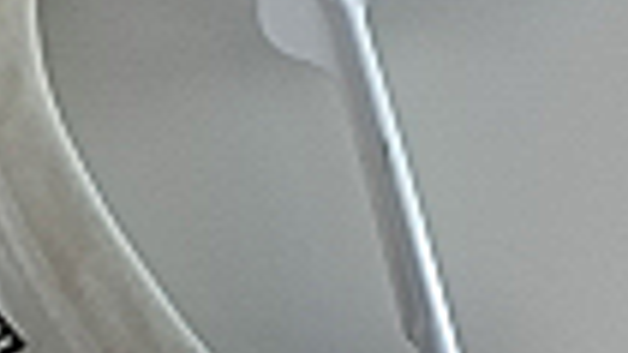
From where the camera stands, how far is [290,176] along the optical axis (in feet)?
0.55

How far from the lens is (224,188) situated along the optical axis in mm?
168

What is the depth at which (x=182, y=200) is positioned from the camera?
165 mm

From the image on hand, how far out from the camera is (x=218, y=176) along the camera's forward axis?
169 mm

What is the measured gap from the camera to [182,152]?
0.553 ft

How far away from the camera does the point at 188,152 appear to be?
169 millimetres

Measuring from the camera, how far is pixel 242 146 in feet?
0.56

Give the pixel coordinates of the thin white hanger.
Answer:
[391, 194]
